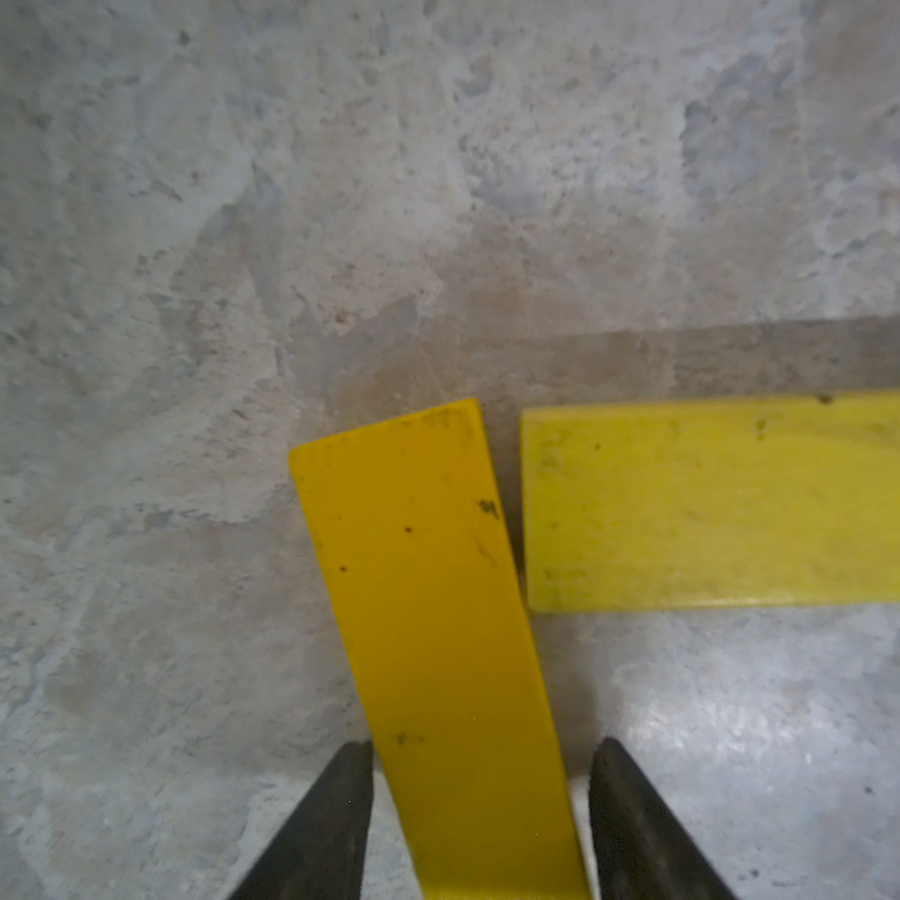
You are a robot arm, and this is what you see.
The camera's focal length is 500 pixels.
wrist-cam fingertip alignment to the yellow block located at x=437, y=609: 0.7 centimetres to the left; 3.5 centimetres up
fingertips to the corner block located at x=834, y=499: 7.2 centimetres
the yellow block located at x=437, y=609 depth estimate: 7.8 centimetres
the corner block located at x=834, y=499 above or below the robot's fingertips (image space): above
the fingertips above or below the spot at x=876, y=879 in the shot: above
